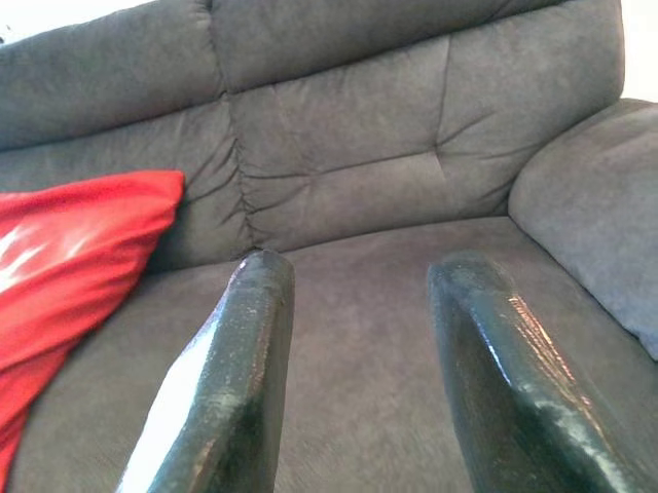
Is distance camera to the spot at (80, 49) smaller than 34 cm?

No

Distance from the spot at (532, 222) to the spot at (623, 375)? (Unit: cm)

28.8 cm

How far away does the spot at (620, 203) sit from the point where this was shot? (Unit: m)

0.455 m

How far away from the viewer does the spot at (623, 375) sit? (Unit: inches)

13.9 in

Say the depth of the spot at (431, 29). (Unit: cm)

70.3 cm

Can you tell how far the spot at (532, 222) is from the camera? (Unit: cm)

59.9 cm

